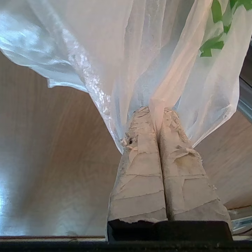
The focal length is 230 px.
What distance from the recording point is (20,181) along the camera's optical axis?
0.711m

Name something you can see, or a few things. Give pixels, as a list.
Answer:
- trash bag (134, 59)

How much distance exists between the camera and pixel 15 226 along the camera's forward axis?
89.2 centimetres

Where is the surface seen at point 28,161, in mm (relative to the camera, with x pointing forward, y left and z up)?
(659, 281, -104)

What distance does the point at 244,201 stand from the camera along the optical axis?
1.011 meters

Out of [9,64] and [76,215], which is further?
[76,215]

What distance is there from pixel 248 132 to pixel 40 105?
604mm

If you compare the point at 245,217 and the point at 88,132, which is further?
the point at 245,217

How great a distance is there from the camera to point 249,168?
2.707 feet

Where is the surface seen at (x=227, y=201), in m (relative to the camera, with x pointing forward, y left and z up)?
(0.976, -0.449, -0.338)

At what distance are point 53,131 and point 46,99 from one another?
10.5cm

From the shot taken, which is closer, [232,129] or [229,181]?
[232,129]

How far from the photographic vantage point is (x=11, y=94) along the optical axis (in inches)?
19.62

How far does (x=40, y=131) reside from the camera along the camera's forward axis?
58.7 cm

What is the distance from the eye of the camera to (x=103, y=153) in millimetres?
682

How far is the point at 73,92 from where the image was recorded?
0.518 metres

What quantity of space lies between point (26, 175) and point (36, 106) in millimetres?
276

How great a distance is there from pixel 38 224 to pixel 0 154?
433 millimetres
